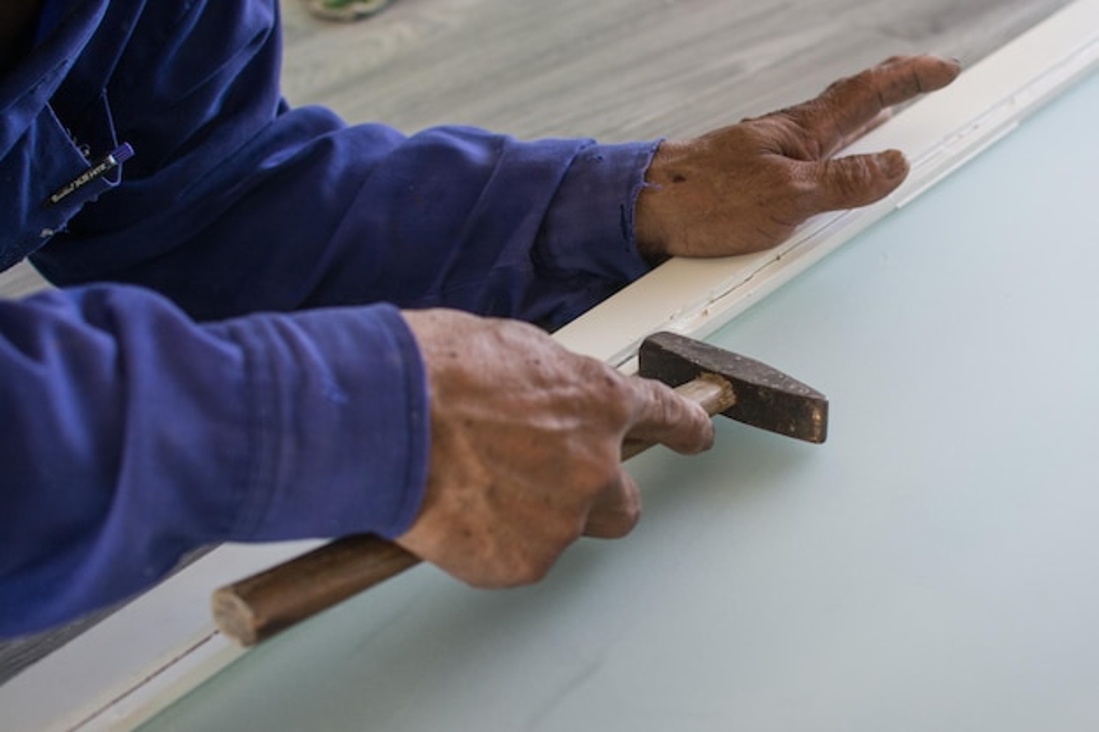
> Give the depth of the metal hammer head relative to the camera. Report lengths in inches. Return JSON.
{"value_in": 37.2}
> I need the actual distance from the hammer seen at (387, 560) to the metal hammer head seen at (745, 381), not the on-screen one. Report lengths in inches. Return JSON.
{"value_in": 9.3}
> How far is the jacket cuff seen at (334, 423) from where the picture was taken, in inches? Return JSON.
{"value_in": 30.1}
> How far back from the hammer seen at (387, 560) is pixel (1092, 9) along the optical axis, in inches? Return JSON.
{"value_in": 18.1}
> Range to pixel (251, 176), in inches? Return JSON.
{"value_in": 44.1}
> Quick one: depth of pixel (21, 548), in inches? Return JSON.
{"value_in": 30.0}
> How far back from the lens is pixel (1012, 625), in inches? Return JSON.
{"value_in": 34.0}
